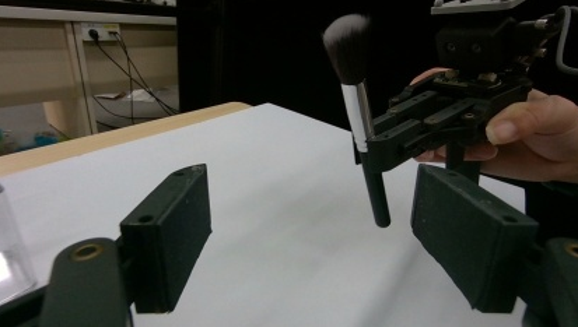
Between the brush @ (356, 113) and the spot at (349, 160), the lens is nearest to the brush @ (356, 113).
